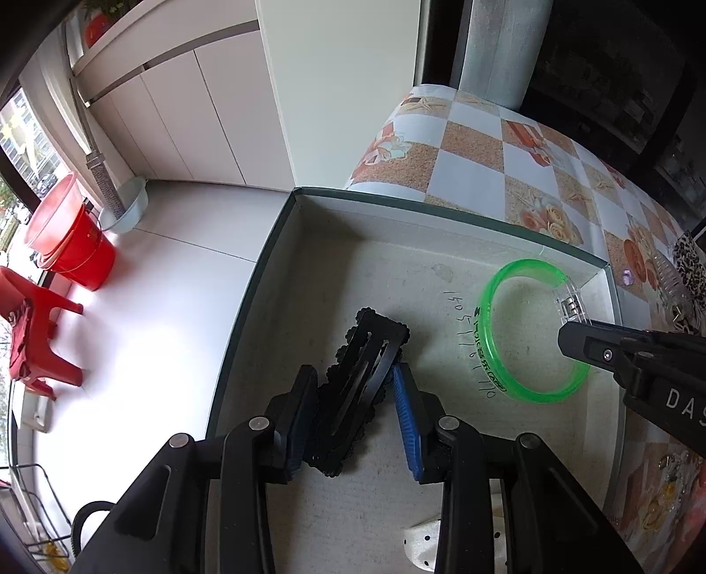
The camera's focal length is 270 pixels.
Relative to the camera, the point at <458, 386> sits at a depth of 12.5 centimeters.
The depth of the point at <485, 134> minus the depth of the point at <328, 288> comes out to 7.7 centimeters.
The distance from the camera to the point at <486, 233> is 13.5 centimeters.
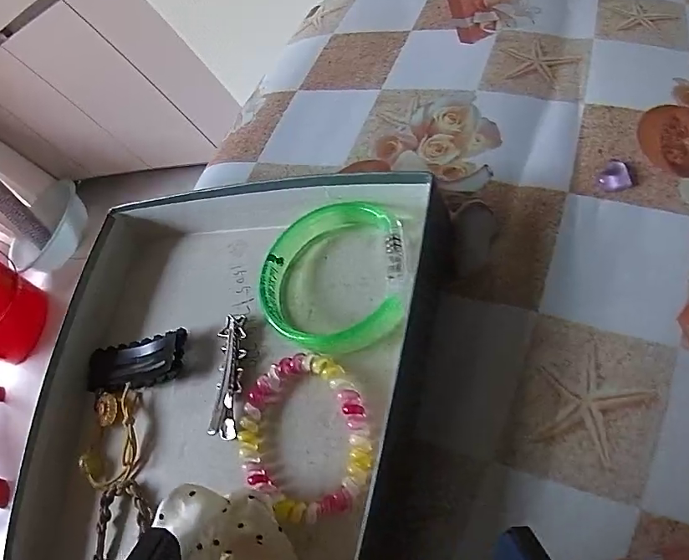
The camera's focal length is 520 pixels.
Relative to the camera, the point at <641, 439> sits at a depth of 16.2 centimeters.
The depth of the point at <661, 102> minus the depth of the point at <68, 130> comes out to -95.1 centimeters.
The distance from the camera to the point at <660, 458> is 15.5 centimeters.
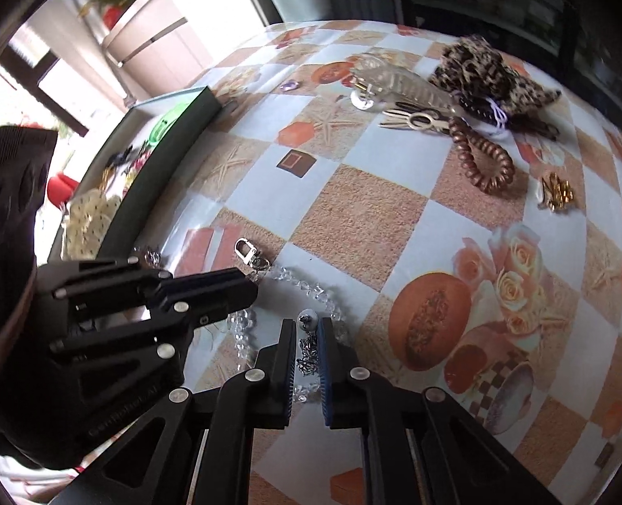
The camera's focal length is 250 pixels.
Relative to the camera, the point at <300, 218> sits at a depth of 15.2 centimeters.
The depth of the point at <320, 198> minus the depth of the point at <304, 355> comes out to 3.4 centimeters.
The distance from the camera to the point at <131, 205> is 18.2 centimeters.
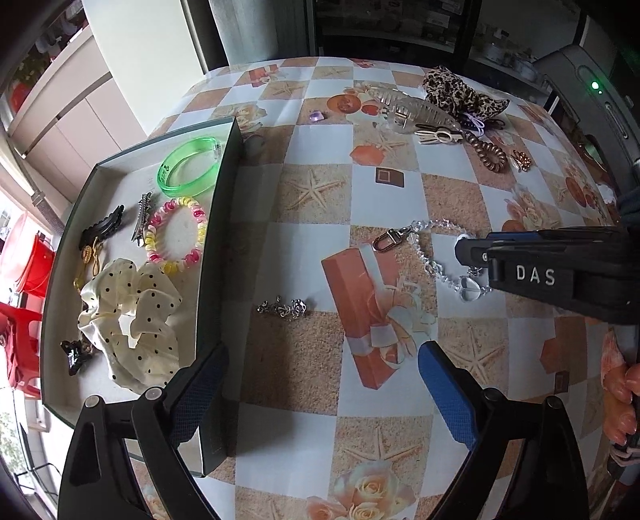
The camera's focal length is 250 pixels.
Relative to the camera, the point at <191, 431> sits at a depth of 6.6 centimeters.
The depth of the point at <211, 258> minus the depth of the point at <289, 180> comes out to -5.2 centimeters.
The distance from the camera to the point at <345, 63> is 30.3 centimeters.
